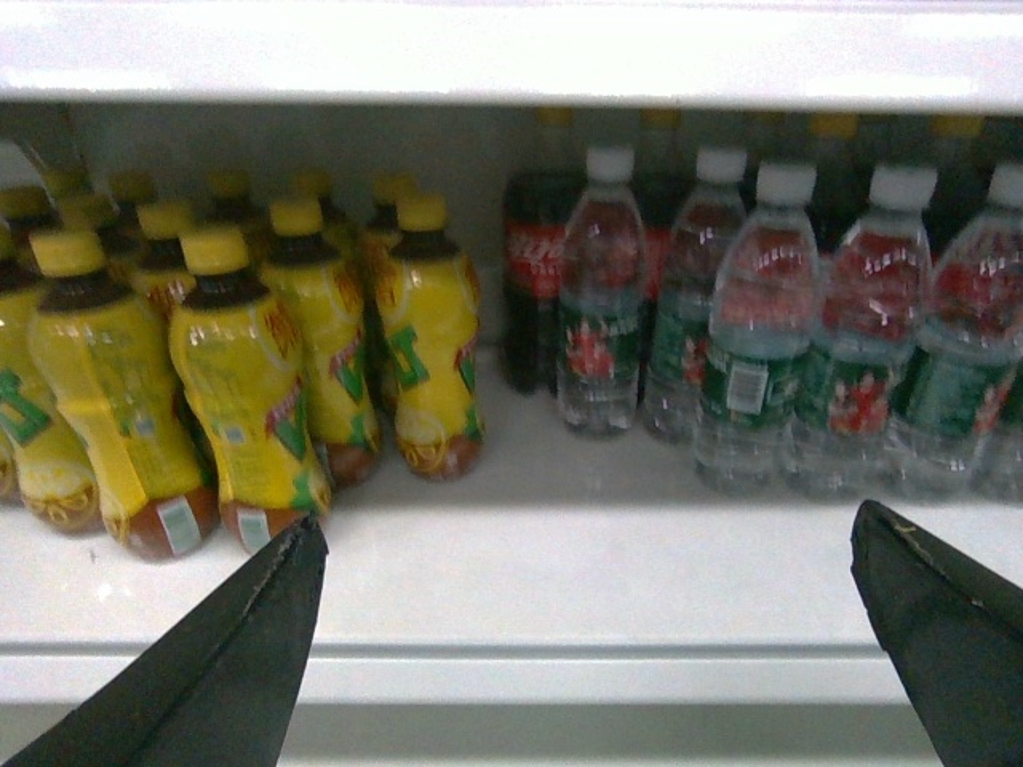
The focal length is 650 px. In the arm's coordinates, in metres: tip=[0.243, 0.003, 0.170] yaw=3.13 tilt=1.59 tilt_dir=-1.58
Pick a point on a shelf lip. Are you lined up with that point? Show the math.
Shelf lip: pixel (900, 55)
Spot straight below the gripper: below the image
Error right in the image ≈ 0.109 m
Error up in the image ≈ 0.148 m
Image right, in the arm's axes = (cos(yaw), sin(yaw)) = (cos(3.13), sin(3.13)) = (-1.000, 0.012)
Image up, in the arm's axes = (-sin(yaw), cos(yaw)) = (-0.012, -1.000)
Move = error right · image right + error up · image up = 0.109 · (-1.000, 0.012) + 0.148 · (-0.012, -1.000) = (-0.111, -0.147) m
Goal = tip + move = (0.243, 0.003) + (-0.111, -0.147) = (0.132, -0.144) m
Distance to move = √((-0.111)² + (-0.147)²) = 0.184 m
Lined up (within 0.02 m)? 0.184 ≥ 0.02, so no
